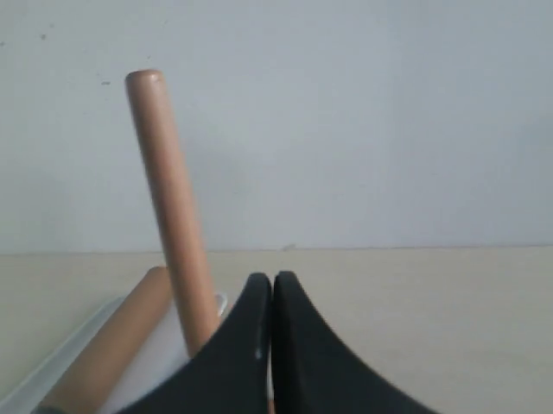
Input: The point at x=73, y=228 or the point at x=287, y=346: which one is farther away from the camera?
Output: The point at x=73, y=228.
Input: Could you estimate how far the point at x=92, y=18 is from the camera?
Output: 69.4 cm.
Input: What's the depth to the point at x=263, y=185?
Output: 70.4 cm.
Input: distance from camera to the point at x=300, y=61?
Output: 61.7 cm.
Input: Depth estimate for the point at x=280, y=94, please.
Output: 64.3 cm.
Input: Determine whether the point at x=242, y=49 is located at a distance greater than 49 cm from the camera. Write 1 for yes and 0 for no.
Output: 1
